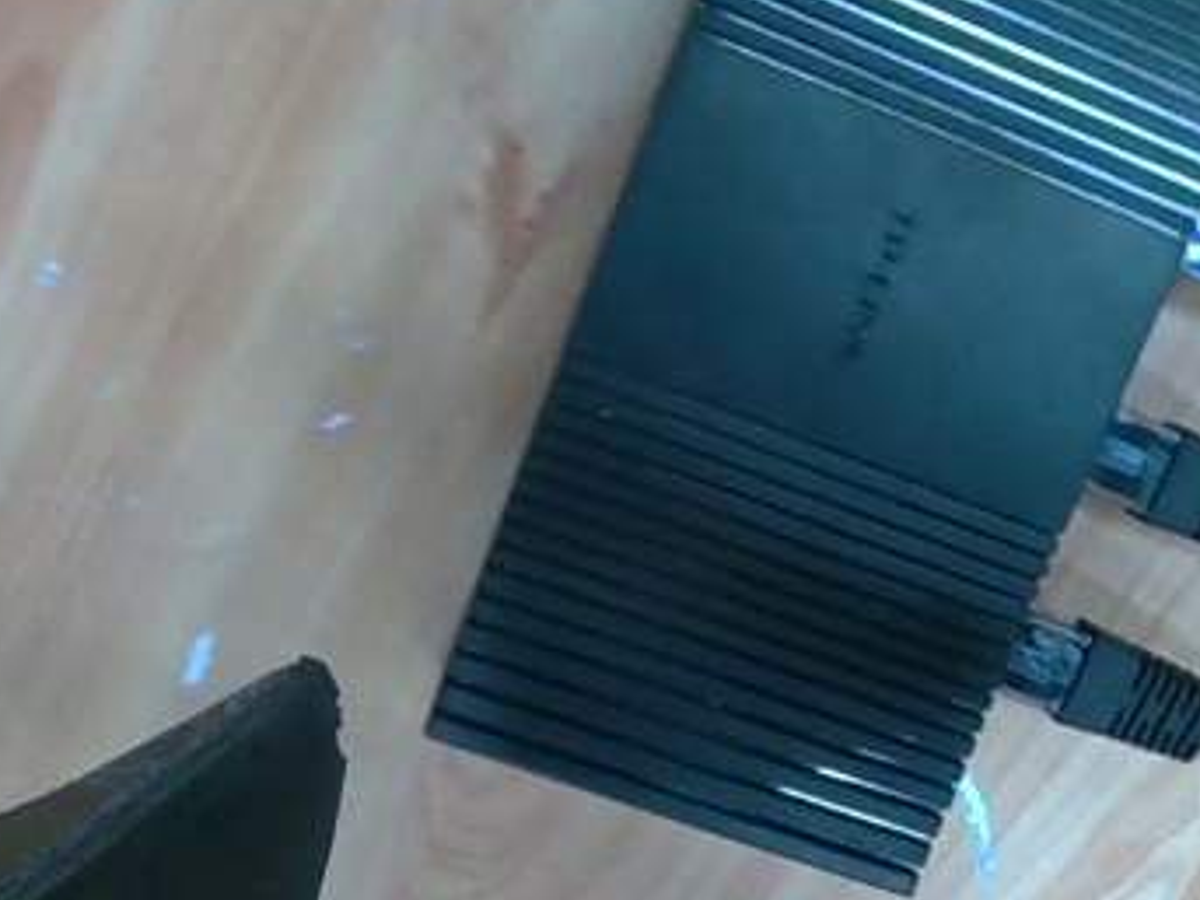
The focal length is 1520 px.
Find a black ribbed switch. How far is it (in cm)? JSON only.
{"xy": [914, 306], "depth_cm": 17.8}
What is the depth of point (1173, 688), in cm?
20.3
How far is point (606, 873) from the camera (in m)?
0.217
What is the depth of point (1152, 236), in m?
0.179
